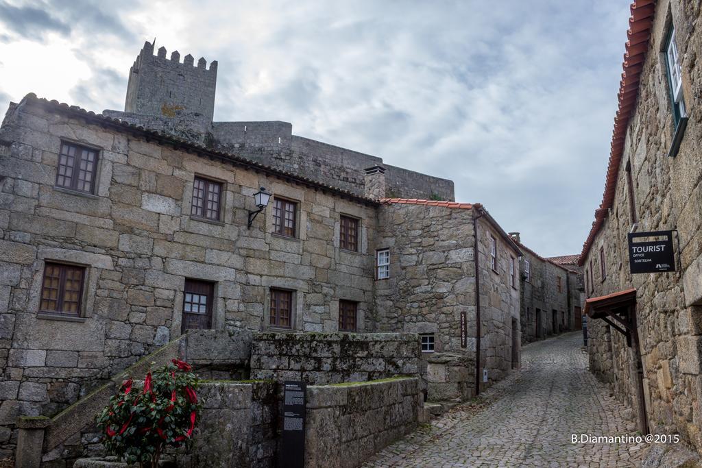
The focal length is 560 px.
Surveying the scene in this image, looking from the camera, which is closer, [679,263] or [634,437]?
[679,263]

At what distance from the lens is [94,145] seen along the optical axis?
1037cm

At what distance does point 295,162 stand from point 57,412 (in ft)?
54.8

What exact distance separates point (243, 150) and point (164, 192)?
14.5m

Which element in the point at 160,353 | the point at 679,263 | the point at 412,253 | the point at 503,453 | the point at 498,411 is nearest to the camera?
the point at 679,263

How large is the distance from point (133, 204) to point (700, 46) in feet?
31.0

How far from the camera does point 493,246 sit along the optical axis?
15.3m

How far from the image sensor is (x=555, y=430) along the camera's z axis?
30.3 feet

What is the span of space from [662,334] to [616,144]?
3799 mm

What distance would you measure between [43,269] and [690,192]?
9385 mm

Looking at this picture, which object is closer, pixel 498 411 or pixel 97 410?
pixel 97 410

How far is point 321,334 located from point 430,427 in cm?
253

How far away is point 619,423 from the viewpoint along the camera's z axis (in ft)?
30.9

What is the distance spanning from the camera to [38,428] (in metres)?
8.49

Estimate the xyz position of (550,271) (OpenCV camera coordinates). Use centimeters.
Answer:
(1049, 199, 2953)

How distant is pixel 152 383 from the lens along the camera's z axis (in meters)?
6.01

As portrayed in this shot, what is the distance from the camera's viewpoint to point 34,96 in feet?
31.7

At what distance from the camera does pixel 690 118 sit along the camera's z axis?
14.6 ft

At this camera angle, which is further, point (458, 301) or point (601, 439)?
point (458, 301)

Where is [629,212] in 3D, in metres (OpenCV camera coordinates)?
(4.28, -0.34, 8.61)

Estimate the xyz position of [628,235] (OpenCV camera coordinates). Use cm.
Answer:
(298, 1, 603)

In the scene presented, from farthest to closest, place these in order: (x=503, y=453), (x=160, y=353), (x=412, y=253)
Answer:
(x=412, y=253) > (x=160, y=353) > (x=503, y=453)

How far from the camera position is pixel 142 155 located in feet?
36.1
